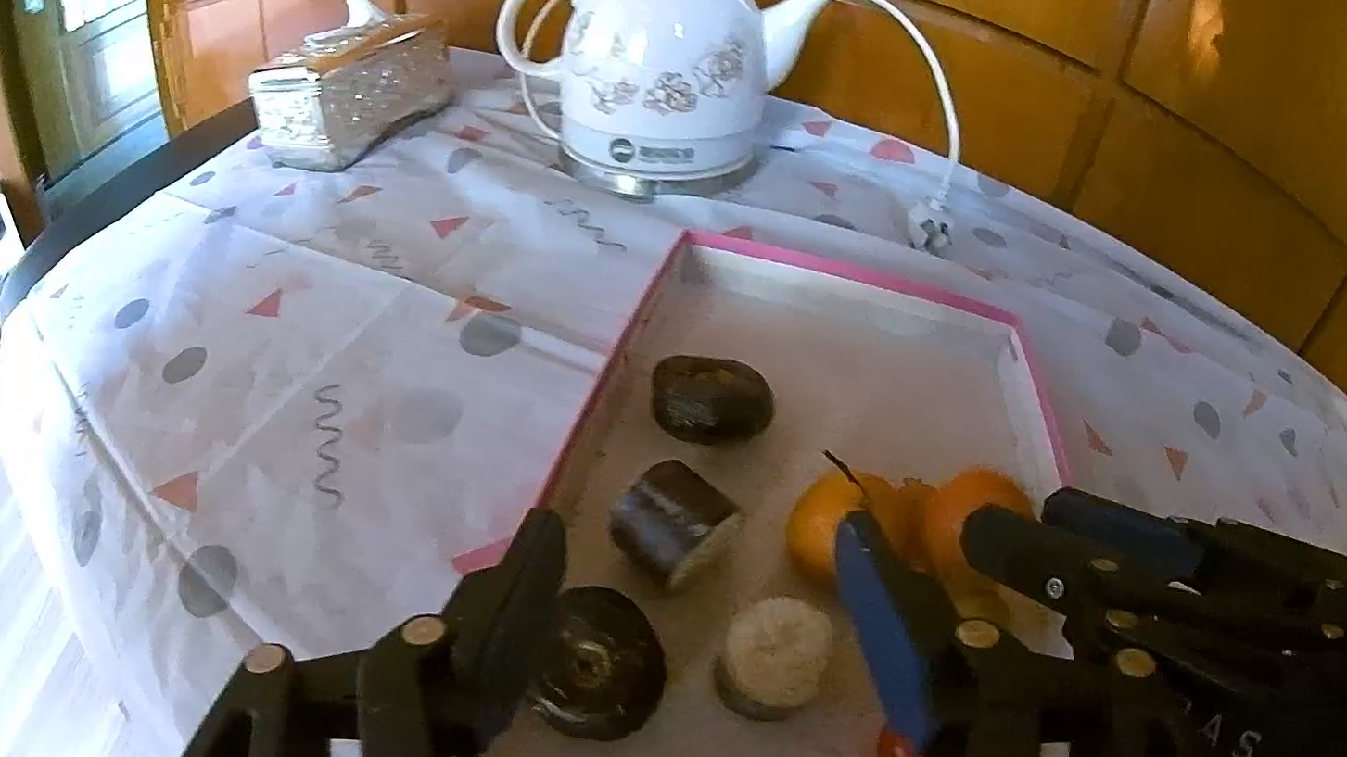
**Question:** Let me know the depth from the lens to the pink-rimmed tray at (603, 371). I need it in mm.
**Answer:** Somewhere near 202 mm.

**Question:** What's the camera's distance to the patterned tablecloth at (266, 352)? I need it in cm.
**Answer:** About 23.0 cm from the camera.

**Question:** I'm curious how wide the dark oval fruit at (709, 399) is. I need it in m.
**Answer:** 0.046 m, roughly.

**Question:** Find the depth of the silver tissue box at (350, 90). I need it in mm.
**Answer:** It's roughly 357 mm from the lens.

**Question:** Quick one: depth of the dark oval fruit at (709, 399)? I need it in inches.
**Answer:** Maybe 7.9 in.

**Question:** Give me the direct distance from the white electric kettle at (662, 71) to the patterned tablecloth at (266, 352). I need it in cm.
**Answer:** Best guess: 27.9 cm.

